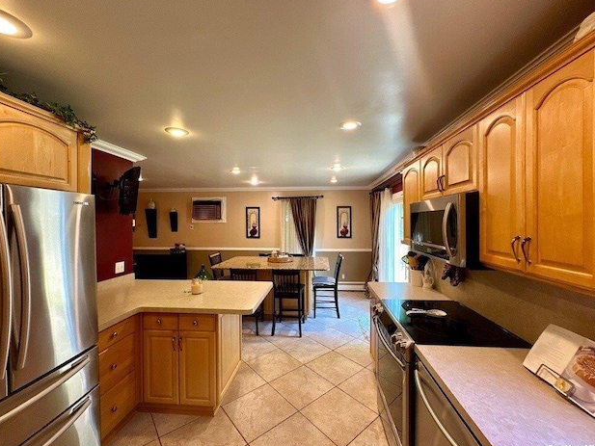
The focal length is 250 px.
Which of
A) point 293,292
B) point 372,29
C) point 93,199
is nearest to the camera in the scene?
point 372,29

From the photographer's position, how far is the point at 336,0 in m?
0.93

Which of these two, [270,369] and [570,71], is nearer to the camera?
[570,71]

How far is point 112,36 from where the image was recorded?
3.71 ft

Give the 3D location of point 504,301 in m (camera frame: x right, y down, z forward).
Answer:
(1.29, 0.49, 1.52)

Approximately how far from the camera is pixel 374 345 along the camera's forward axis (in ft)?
8.17

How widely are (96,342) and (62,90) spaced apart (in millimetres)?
1622

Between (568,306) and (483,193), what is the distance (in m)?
0.63

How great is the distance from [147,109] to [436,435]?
2.62 metres

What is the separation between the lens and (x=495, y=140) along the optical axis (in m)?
1.23

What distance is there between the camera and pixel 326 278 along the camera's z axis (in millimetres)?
4610

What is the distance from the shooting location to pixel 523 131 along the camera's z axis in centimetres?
104

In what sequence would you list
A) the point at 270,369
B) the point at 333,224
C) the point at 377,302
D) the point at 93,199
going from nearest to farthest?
1. the point at 93,199
2. the point at 377,302
3. the point at 270,369
4. the point at 333,224

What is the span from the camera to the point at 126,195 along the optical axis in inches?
99.2

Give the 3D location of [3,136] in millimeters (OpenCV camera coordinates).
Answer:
(-1426, -421, 1229)

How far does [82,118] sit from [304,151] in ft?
6.80

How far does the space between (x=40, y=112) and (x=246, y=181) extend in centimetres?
404

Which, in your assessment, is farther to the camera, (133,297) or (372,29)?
(133,297)

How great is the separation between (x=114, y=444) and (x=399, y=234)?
4.21 meters

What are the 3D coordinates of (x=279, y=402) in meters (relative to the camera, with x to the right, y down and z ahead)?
(-0.16, 1.58, 2.18)

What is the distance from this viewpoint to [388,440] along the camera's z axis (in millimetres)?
1733

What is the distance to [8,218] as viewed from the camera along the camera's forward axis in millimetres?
1108

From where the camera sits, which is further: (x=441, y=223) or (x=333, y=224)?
(x=333, y=224)
